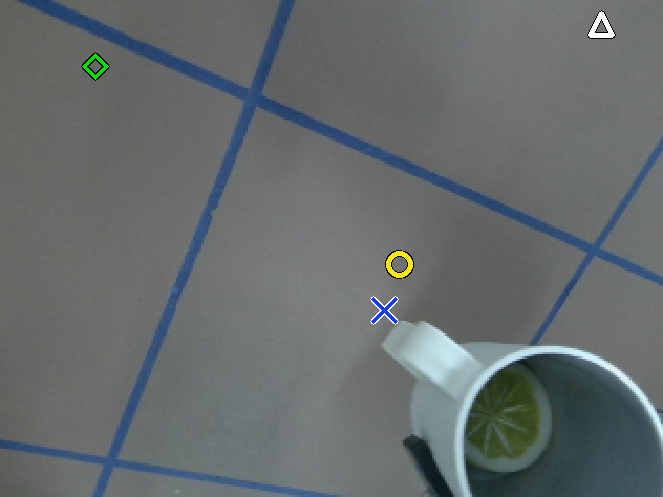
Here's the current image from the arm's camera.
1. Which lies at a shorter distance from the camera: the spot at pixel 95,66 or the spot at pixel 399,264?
The spot at pixel 95,66
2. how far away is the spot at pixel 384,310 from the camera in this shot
0.499m
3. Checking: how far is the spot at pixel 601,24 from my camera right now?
0.428m
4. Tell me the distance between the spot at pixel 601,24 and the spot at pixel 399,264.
0.282m
